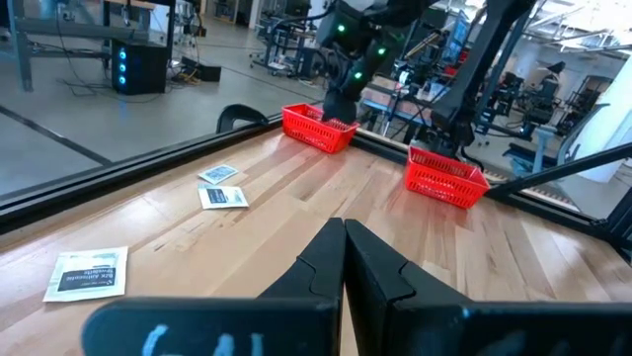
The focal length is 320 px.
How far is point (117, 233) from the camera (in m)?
0.31
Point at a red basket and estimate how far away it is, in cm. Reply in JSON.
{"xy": [328, 134], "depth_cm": 65.1}
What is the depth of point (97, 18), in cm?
277.7
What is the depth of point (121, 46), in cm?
264.5
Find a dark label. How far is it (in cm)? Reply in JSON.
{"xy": [97, 277], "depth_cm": 25.9}
